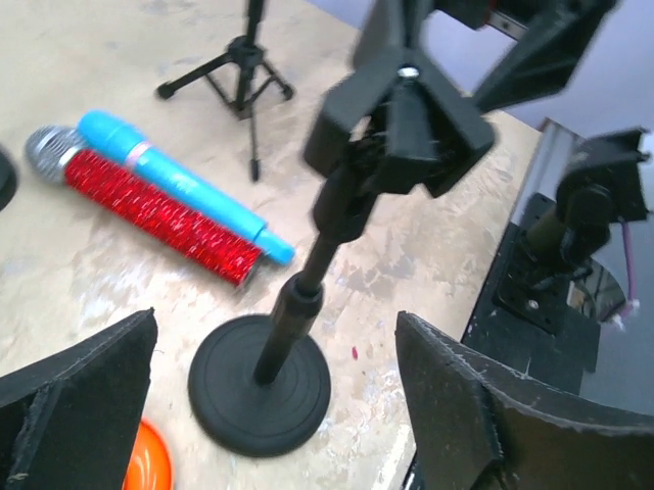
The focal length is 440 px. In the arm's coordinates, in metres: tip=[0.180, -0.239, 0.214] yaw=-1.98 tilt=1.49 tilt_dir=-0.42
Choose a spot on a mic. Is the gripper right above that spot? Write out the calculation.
Mic: pixel (71, 165)
Spot straight below the gripper: (222, 454)
Error right in the image ≈ -0.155 m
Error up in the image ≈ 0.213 m
Image right, in the arm's axes = (cos(yaw), sin(yaw)) = (cos(-1.98), sin(-1.98)) = (-0.398, -0.917)
Image up, in the arm's axes = (-sin(yaw), cos(yaw)) = (0.917, -0.398)
Move = error right × image right + error up × image up = -0.155 × (-0.398, -0.917) + 0.213 × (0.917, -0.398) = (0.257, 0.057) m
Target = tip + move = (0.180, -0.239) + (0.257, 0.057) = (0.437, -0.182) m
Distance to move = √(0.257² + 0.057²) = 0.263 m
Lined up (within 0.02 m)? 0.263 ≥ 0.02, so no
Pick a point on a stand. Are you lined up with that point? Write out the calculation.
Stand: pixel (245, 53)
Spot straight below the gripper: (222, 454)
Error right in the image ≈ -0.023 m, after correcting for the viewing angle (in raw pixels, the point is right of the landing spot)
Error up in the image ≈ 0.344 m
Image right, in the arm's axes = (cos(yaw), sin(yaw)) = (cos(-1.98), sin(-1.98)) = (-0.398, -0.917)
Image up, in the arm's axes = (-sin(yaw), cos(yaw)) = (0.917, -0.398)
Move = error right × image right + error up × image up = -0.023 × (-0.398, -0.917) + 0.344 × (0.917, -0.398) = (0.325, -0.116) m
Target = tip + move = (0.180, -0.239) + (0.325, -0.116) = (0.505, -0.355) m
Distance to move = √(0.325² + (-0.116)²) = 0.345 m
Lined up (within 0.02 m)? 0.345 ≥ 0.02, so no
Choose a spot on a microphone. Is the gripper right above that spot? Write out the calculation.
Microphone: pixel (112, 137)
Spot straight below the gripper: (222, 454)
Error right in the image ≈ -0.131 m
Error up in the image ≈ 0.254 m
Image right, in the arm's axes = (cos(yaw), sin(yaw)) = (cos(-1.98), sin(-1.98)) = (-0.398, -0.917)
Image up, in the arm's axes = (-sin(yaw), cos(yaw)) = (0.917, -0.398)
Move = error right × image right + error up × image up = -0.131 × (-0.398, -0.917) + 0.254 × (0.917, -0.398) = (0.285, 0.019) m
Target = tip + move = (0.180, -0.239) + (0.285, 0.019) = (0.465, -0.220) m
Distance to move = √(0.285² + 0.019²) = 0.286 m
Lined up (within 0.02 m)? 0.286 ≥ 0.02, so no
